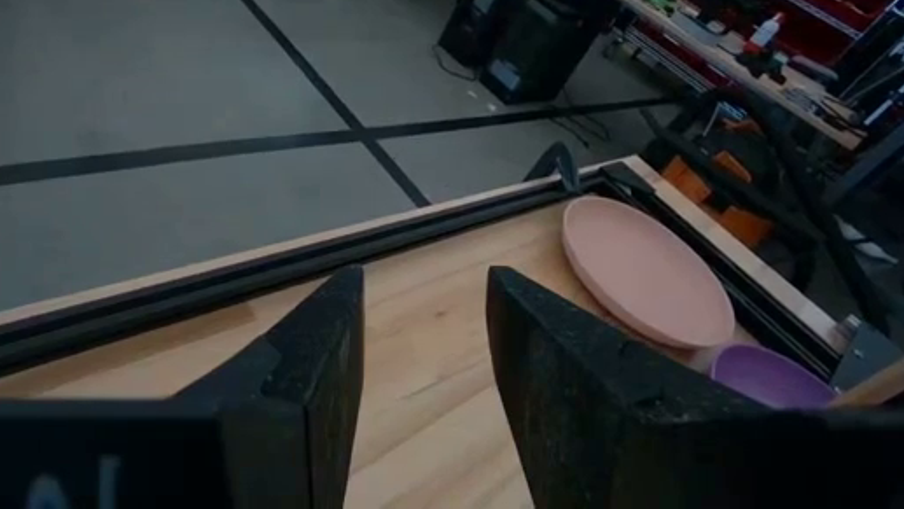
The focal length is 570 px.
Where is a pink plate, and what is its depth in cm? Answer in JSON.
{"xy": [642, 271], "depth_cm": 61.5}
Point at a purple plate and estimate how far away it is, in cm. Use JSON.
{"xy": [761, 375], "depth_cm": 52.9}
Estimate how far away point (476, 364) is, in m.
0.428
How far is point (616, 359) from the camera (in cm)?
6.9
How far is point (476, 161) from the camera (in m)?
2.431
